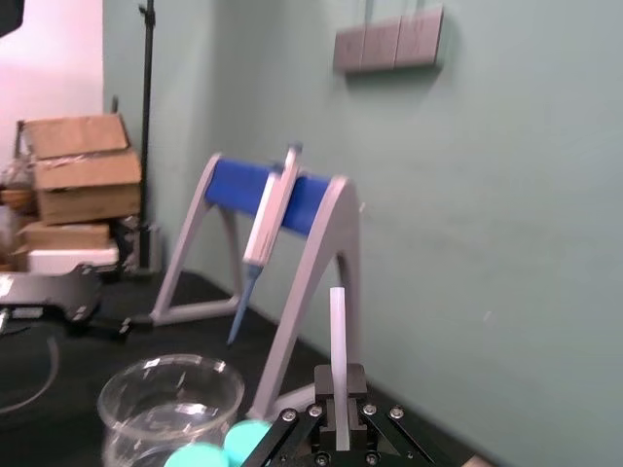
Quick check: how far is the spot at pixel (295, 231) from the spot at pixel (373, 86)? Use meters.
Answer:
0.515 meters
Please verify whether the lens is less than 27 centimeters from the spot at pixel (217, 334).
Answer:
no
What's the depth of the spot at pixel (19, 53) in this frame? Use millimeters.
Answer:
2029 millimeters
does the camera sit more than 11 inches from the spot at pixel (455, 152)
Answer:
yes
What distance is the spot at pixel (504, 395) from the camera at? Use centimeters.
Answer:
65.0 centimeters
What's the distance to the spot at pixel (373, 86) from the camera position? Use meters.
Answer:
0.818 meters
